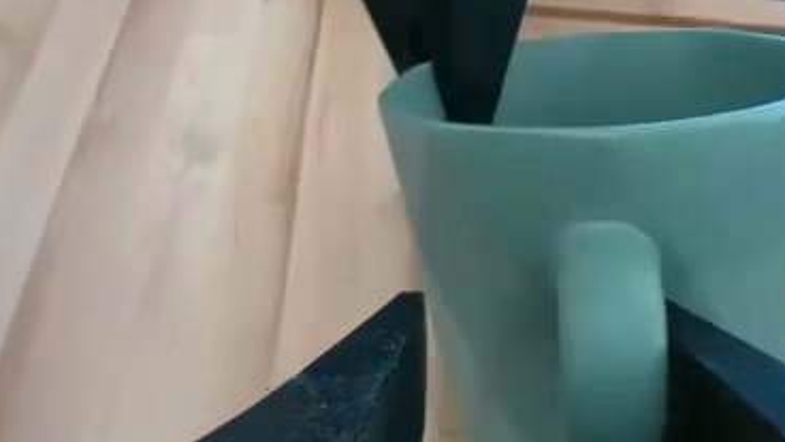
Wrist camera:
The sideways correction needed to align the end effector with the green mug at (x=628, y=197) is 1.2 cm to the right.
